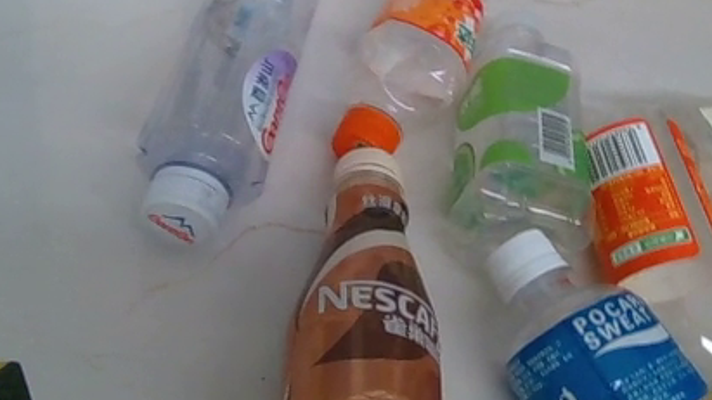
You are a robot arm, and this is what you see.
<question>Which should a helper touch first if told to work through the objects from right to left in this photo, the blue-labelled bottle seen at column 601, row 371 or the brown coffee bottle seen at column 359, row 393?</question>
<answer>the blue-labelled bottle</answer>
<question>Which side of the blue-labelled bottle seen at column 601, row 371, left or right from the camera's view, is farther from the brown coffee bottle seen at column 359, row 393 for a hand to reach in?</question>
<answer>right</answer>
